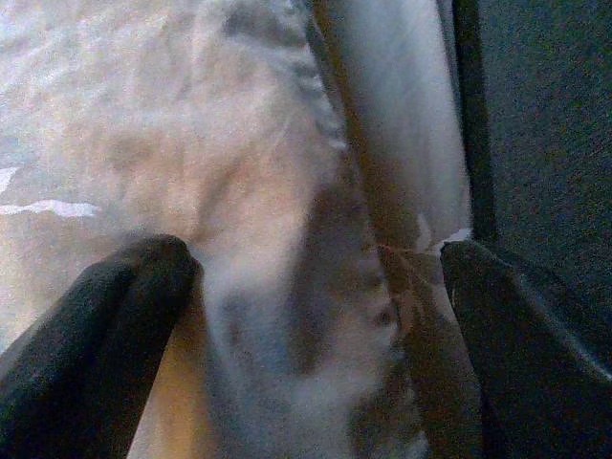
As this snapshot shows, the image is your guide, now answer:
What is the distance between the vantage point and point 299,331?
0.095 meters

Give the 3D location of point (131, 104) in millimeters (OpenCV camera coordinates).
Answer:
(-52, -37, 115)

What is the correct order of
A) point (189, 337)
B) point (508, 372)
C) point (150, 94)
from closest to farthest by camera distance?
point (508, 372)
point (189, 337)
point (150, 94)

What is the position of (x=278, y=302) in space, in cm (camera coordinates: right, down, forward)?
(-0.6, 1.9, 9.5)

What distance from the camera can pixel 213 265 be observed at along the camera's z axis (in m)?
0.101

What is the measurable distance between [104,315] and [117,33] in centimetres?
9.2

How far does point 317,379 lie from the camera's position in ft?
0.299

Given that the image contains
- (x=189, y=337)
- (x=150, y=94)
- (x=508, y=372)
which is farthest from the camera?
(x=150, y=94)

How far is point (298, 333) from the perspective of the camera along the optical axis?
0.310 feet

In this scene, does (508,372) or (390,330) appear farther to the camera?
(390,330)

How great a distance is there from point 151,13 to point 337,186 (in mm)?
81

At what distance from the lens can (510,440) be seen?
0.070 m

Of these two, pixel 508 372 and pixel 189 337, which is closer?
pixel 508 372

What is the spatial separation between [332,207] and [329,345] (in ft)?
0.124

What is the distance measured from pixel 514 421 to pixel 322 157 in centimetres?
7.6

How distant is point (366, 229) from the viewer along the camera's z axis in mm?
119

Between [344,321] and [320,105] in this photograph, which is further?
[320,105]

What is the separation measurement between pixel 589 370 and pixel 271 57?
11.0 cm

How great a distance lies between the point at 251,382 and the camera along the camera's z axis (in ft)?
0.293

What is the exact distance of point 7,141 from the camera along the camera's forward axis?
11.2 centimetres

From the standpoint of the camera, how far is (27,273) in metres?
0.094

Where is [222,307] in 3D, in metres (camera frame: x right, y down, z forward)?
(-0.020, 0.020, 0.095)

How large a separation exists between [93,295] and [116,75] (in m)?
0.077
